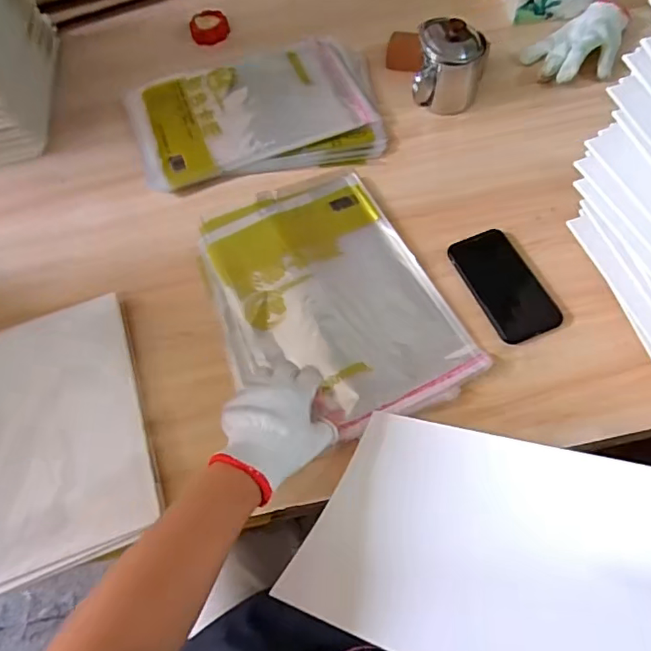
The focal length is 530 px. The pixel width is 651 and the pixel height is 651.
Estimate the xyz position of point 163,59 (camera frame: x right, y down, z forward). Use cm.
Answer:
(-26.5, -43.4, 86.8)

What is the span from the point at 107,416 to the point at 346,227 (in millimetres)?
368

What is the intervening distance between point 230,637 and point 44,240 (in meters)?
0.555

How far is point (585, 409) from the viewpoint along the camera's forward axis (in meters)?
0.558

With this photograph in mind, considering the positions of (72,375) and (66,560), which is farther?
(72,375)

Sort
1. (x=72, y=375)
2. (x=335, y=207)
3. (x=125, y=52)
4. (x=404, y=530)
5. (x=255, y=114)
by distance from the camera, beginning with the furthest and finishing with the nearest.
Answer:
(x=125, y=52) → (x=255, y=114) → (x=335, y=207) → (x=72, y=375) → (x=404, y=530)

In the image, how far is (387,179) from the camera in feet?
2.356

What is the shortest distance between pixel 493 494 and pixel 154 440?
0.346m

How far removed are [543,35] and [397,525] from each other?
765 mm

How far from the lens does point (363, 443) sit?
54.6 cm

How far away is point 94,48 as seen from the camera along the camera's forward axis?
858 mm

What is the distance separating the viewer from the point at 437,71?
0.728m

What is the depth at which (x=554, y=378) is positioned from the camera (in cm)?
57.7

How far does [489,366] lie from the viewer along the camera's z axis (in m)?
0.584

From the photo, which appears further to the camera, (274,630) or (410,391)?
(410,391)

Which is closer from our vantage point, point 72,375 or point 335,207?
point 72,375

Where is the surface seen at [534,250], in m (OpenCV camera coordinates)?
(0.259, -0.093, 0.657)

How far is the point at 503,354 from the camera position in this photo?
60.1 cm

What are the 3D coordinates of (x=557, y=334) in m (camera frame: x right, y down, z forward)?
(0.263, 0.010, 0.601)

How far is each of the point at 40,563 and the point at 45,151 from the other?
22.76 inches

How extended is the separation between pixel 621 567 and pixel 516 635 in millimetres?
97

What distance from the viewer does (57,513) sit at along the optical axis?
0.547 meters

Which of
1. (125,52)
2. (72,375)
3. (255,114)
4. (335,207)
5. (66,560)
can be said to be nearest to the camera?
(66,560)
